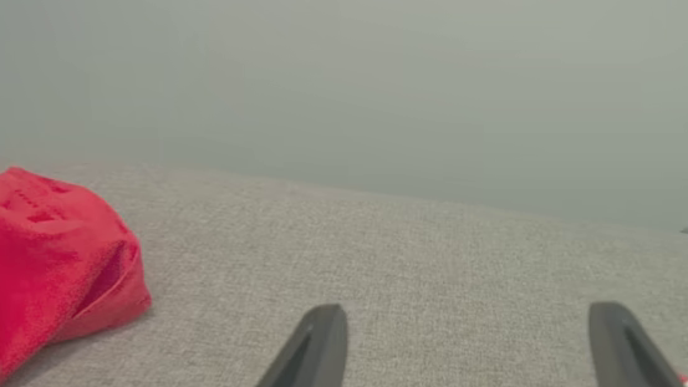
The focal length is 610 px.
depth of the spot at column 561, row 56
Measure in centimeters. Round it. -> ~59 cm
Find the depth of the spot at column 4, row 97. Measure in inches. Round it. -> ~28 in
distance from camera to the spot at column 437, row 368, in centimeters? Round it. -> ~22 cm
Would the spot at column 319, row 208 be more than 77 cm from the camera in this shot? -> no
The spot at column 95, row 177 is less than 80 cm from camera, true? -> yes
